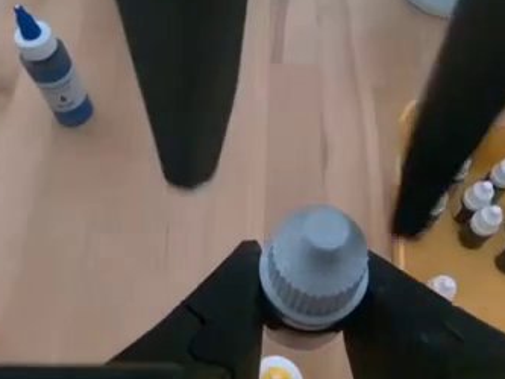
Question: Tell me the width of the grey-capped dropper bottle in the real world. In centimetres, please. A rough figure will do. Answer in a sentence.
Answer: The breadth of the grey-capped dropper bottle is about 2cm.

